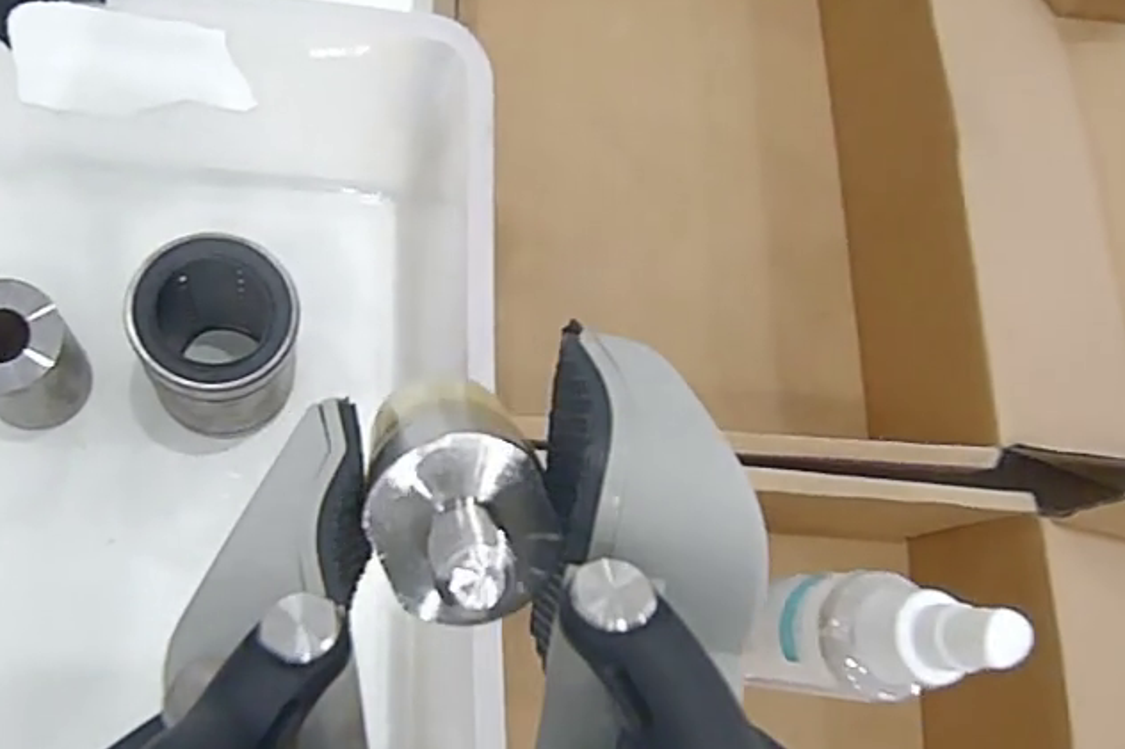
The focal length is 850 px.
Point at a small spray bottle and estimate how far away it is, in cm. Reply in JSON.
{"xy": [890, 639], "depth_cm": 23.6}
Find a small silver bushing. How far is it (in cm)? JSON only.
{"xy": [9, 360], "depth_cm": 27.7}
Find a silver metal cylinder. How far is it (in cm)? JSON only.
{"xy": [444, 539], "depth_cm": 11.0}
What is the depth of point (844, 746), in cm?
34.4
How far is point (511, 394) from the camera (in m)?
0.348
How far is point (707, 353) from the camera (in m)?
0.374
